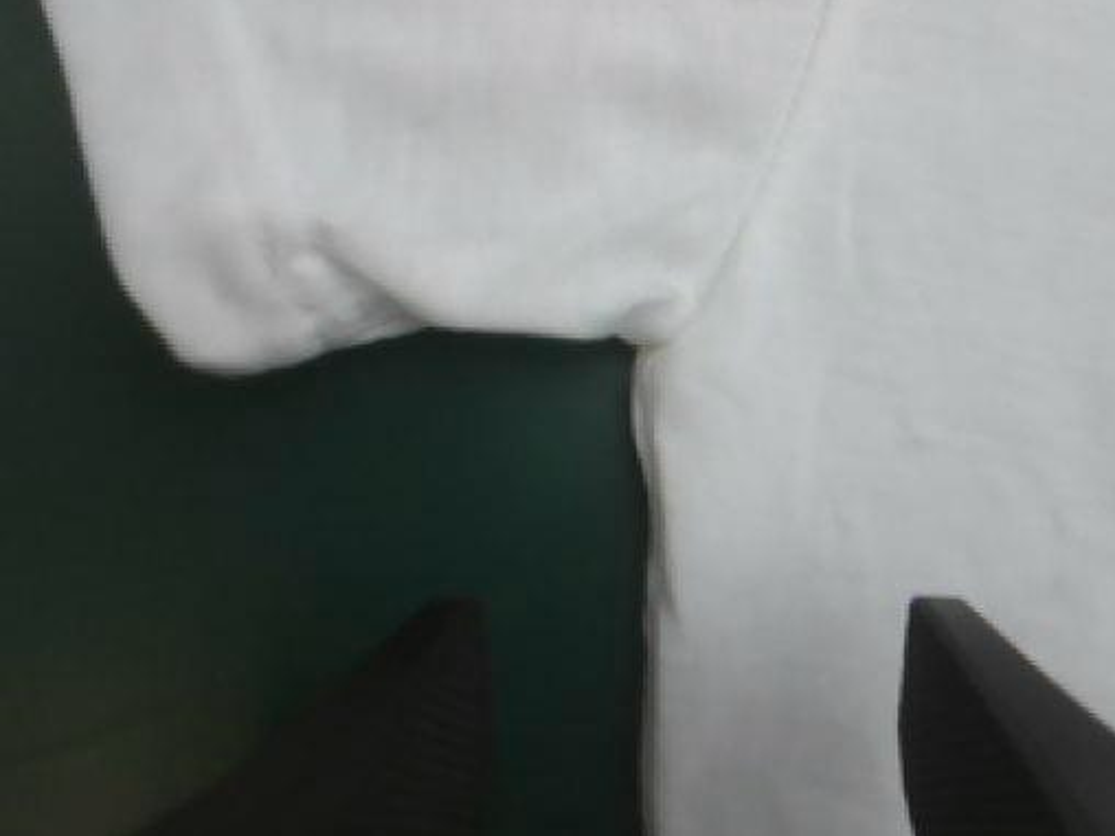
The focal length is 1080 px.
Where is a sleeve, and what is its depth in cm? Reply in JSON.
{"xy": [363, 126], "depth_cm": 13.4}
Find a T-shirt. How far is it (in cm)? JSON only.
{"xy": [988, 233], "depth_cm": 14.9}
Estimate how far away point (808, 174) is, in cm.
14.7
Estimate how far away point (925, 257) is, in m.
0.148
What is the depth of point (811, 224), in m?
0.146
